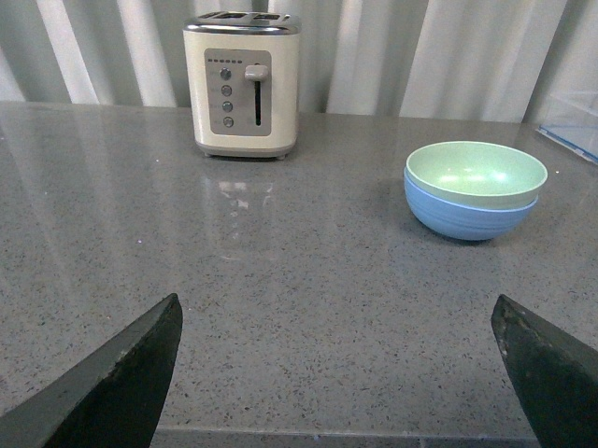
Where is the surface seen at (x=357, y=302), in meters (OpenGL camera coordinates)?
(0.049, -0.061, -0.311)

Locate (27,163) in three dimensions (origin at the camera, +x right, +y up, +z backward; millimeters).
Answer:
(-386, 94, -525)

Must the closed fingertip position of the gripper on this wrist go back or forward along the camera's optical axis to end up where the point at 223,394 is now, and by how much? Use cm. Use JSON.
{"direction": "forward", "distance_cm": 13.6}

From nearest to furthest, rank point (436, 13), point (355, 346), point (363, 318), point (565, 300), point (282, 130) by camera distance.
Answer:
1. point (355, 346)
2. point (363, 318)
3. point (565, 300)
4. point (282, 130)
5. point (436, 13)

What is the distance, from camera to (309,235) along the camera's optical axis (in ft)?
1.295

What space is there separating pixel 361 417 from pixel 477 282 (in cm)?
18.1

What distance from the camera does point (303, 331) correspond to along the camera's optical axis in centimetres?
28.4

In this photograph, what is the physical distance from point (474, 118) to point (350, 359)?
0.717 meters

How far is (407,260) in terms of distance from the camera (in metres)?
0.362

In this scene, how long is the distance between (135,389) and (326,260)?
28.9 centimetres

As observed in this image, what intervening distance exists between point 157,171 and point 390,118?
494mm

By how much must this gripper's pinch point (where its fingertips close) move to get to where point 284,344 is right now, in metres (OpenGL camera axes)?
(-0.019, -0.063, -0.170)

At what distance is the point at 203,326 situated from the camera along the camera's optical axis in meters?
0.285

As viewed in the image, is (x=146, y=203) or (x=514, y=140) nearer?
(x=146, y=203)

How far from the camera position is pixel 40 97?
79.1 cm

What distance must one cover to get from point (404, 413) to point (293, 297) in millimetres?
124

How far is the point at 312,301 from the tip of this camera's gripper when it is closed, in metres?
0.214

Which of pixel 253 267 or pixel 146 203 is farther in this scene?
pixel 146 203

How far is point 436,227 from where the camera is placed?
38.0 centimetres

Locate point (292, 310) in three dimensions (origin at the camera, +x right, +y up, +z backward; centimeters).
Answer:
(-0.5, -6.6, -30.2)

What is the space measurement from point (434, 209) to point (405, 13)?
51.8 cm

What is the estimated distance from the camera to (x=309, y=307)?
0.305 metres

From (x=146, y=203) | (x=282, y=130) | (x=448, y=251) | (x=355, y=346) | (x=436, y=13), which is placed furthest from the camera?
(x=436, y=13)

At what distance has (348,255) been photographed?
36.8 centimetres

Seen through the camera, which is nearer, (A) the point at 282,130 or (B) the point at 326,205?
(B) the point at 326,205

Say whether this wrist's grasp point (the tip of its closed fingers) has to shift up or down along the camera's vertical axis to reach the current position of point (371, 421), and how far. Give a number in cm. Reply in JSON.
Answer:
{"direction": "down", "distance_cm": 9.6}

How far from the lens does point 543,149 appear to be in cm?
65.5
